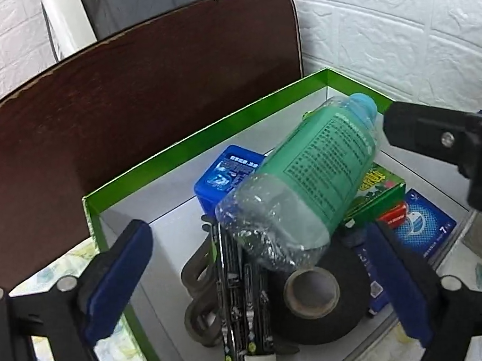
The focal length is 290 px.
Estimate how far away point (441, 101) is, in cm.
22.4
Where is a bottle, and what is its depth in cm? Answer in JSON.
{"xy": [285, 211], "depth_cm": 12.7}
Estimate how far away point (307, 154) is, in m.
0.144
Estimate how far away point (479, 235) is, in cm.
20.5
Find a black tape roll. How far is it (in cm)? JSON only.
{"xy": [304, 311], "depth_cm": 15.8}
